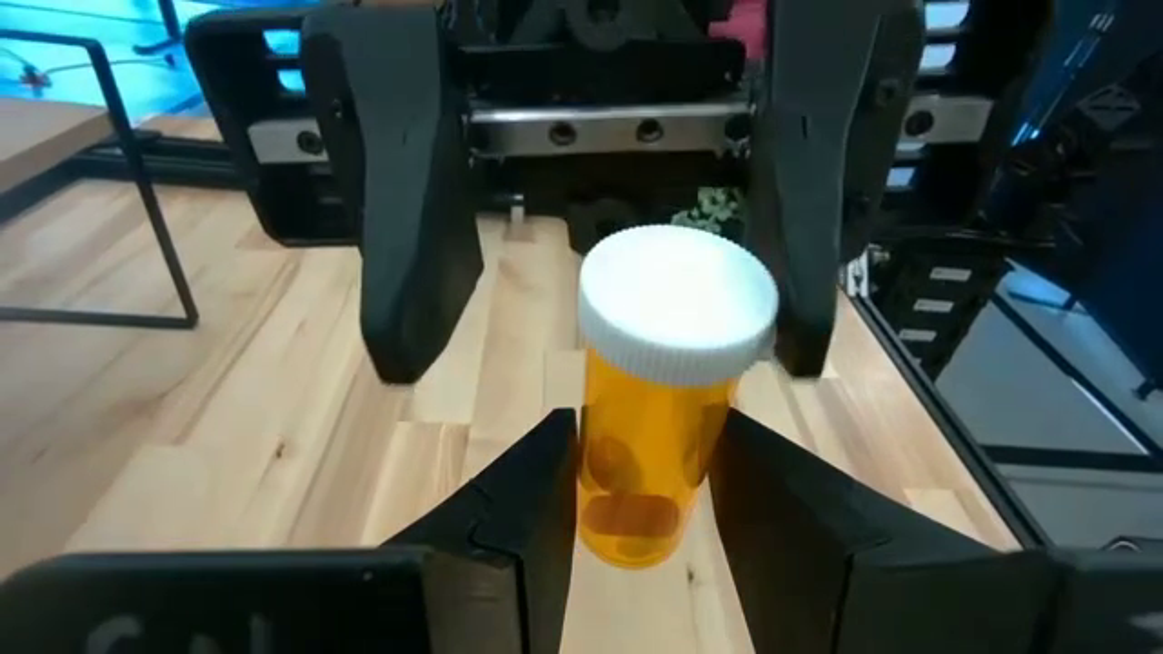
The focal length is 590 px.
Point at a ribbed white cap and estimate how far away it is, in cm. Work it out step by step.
Position in the image: (676, 291)
Opposite edges: (579, 287), (772, 324)
Size in pixels = √((772 − 579)² + (324 − 287)²) = 197 px
Real size ≈ 2.5 cm
Distance = focal length × real size / size in pixels = 590 × 2.5 / 197 = 7.5 cm
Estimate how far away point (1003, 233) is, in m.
0.649
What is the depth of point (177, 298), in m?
0.430
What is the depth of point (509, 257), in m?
0.535
